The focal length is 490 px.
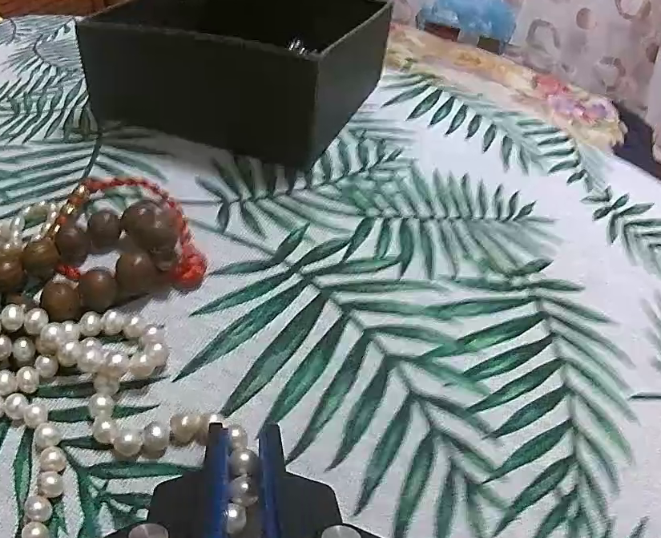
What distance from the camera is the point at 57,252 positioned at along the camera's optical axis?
0.507 feet

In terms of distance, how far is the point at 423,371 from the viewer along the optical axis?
0.504 feet

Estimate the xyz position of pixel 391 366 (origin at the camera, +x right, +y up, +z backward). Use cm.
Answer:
(2.0, -3.0, -15.3)

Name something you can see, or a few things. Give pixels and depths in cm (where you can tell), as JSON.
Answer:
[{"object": "red bracelet", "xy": [195, 264]}, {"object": "long pearl necklace", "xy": [54, 341]}, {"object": "wooden bead bracelet", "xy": [86, 260]}, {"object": "black box", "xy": [215, 92], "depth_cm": 20.3}]

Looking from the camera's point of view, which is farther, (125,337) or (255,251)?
(255,251)

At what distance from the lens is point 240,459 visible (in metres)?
0.122

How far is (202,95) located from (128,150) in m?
0.046

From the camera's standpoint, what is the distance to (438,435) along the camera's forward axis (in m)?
0.138

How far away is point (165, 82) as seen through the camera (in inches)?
8.12

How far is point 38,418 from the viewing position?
116 mm

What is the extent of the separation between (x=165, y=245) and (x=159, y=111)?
0.099 m

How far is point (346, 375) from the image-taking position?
148mm

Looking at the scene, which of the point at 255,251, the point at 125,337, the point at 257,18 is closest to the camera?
the point at 125,337

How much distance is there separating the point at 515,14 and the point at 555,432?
2043mm

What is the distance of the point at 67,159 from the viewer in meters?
0.209

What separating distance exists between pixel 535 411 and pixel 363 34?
181 mm

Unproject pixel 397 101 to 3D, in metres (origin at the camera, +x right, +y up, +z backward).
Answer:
(0.043, 0.101, -0.287)

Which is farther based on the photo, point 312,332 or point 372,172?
point 372,172
